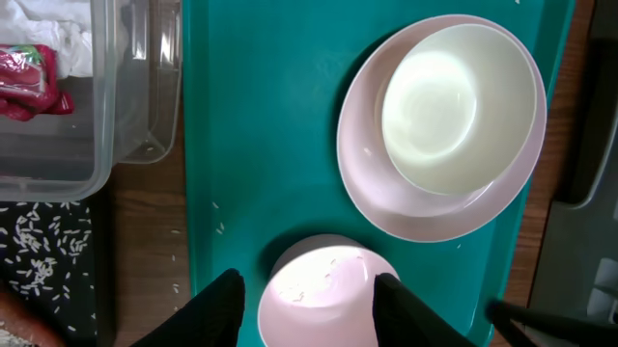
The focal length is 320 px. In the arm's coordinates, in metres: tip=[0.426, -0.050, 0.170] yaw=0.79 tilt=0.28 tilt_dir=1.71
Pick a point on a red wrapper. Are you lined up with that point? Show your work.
Red wrapper: pixel (27, 82)
Going straight down, the gripper lands at: (273, 167)
Gap right in the image: about -0.147 m
Gap up in the image: about 0.065 m
Image right, in the arm's axes = (cos(yaw), sin(yaw)) = (cos(0.79), sin(0.79)) = (0.704, 0.710)
Image up, in the arm's axes = (-sin(yaw), cos(yaw)) = (-0.710, 0.704)
Move = gap right * image right + gap up * image up = -0.147 * (0.704, 0.710) + 0.065 * (-0.710, 0.704) = (-0.150, -0.059) m
Target = tip + move = (0.426, -0.050) + (-0.150, -0.059) = (0.276, -0.109) m
Length of the move = sqrt((-0.150)^2 + (-0.059)^2) = 0.161 m
Lined up (within 0.02 m)? 0.161 >= 0.02, so no
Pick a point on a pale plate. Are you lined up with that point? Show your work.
Pale plate: pixel (372, 188)
Going straight down, the gripper lands at: (273, 167)
Gap right in the image: about 0.085 m
Gap up in the image: about -0.019 m
Image right, in the arm's axes = (cos(yaw), sin(yaw)) = (cos(0.79), sin(0.79)) = (0.704, 0.710)
Image up, in the arm's axes = (-sin(yaw), cos(yaw)) = (-0.710, 0.704)
Move = gap right * image right + gap up * image up = 0.085 * (0.704, 0.710) + (-0.019) * (-0.710, 0.704) = (0.073, 0.047) m
Target = tip + move = (0.426, -0.050) + (0.073, 0.047) = (0.499, -0.003) m
Length of the move = sqrt(0.073^2 + 0.047^2) = 0.087 m
Lined up (within 0.02 m)? 0.087 >= 0.02, so no
